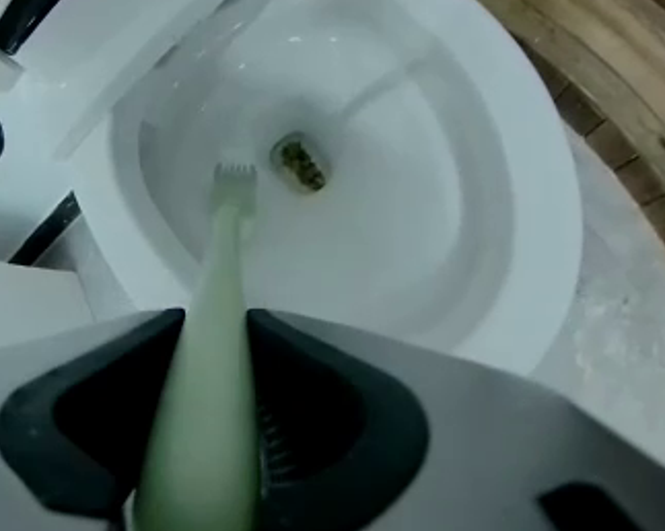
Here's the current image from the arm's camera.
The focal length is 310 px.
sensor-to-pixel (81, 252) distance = 0.698 meters
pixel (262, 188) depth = 0.436 meters
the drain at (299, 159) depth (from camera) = 0.480 meters
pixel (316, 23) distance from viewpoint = 0.302 meters
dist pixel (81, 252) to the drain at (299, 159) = 0.700 meters
